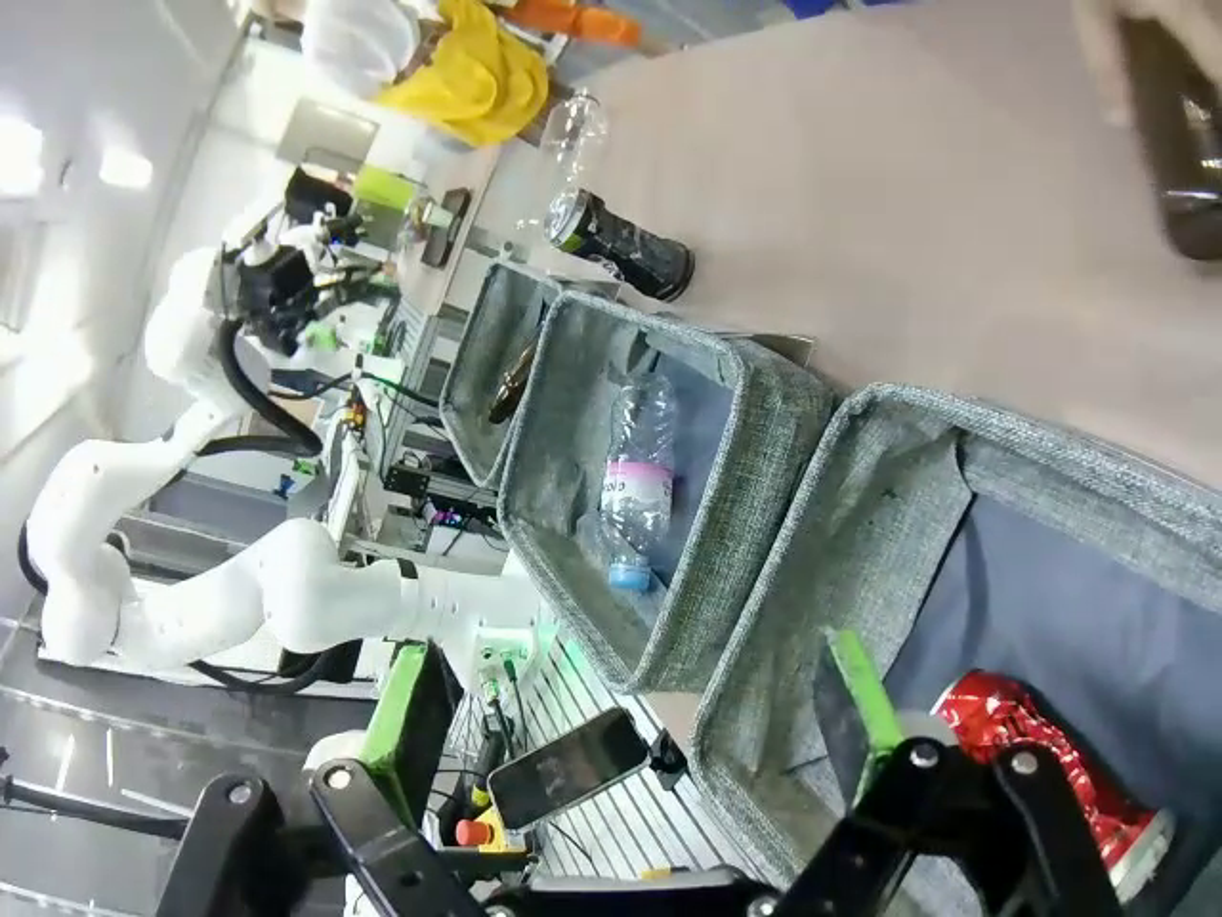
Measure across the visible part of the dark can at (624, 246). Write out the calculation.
Real span ~ 13.9 cm
Edge pixels: (551, 208), (687, 280)
Apparent span = sqrt((687 - 551)**2 + (280 - 208)**2) = 154 px
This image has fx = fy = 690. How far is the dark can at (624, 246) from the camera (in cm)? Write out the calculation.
Depth = focal length * real span / apparent span = 690 * 13.9 / 154 = 62.3 cm
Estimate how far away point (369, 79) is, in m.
2.027
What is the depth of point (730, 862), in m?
0.571
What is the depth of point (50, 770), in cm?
225.9
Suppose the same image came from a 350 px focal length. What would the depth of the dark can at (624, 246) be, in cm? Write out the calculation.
Depth = focal length * real span / apparent span = 350 * 13.9 / 154 = 31.6 cm
